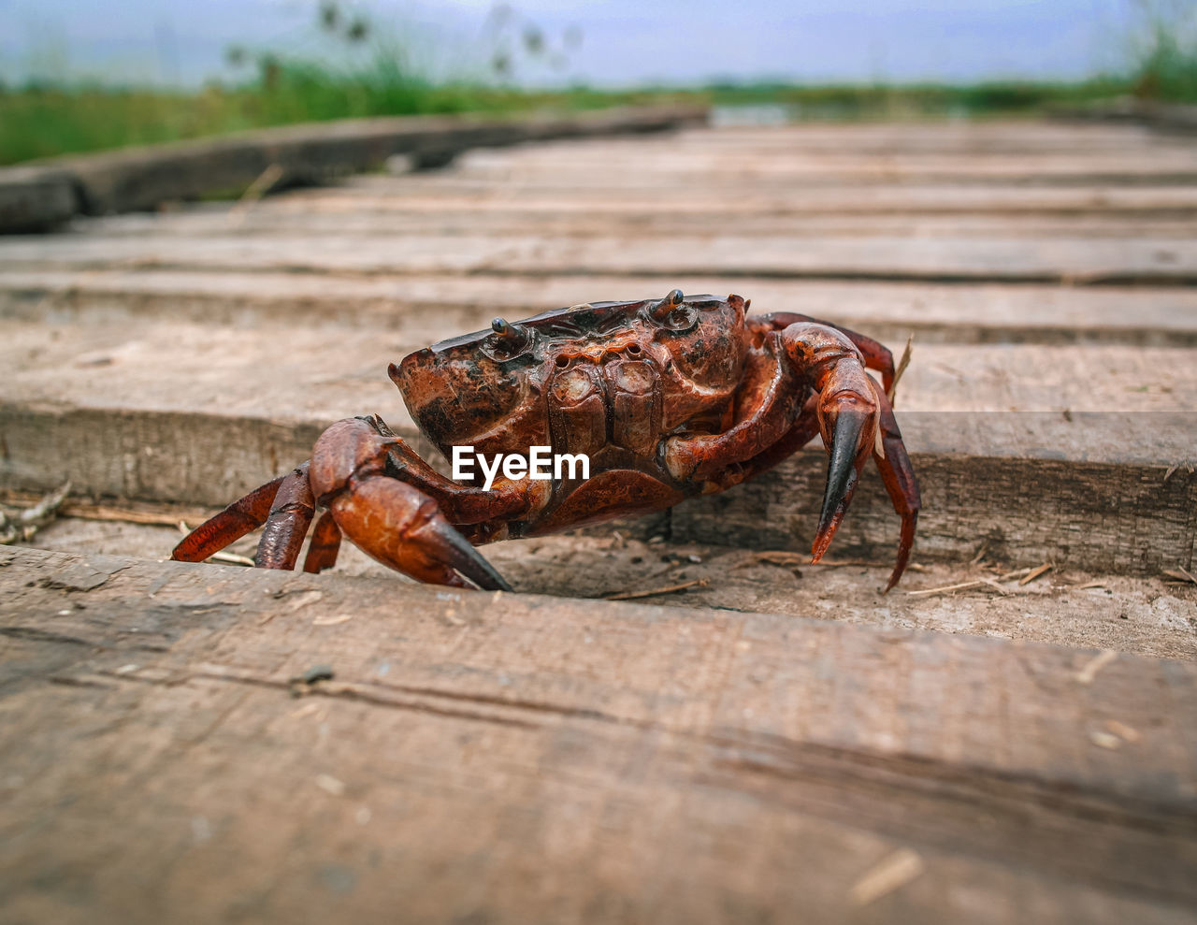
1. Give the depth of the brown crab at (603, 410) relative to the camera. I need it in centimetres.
18.2
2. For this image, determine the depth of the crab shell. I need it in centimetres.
18.1
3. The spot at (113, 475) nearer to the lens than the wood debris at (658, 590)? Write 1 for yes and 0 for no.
0
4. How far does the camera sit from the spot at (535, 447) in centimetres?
18.5
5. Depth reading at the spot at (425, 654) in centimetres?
14.8
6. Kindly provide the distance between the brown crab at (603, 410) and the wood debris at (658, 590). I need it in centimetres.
2.8
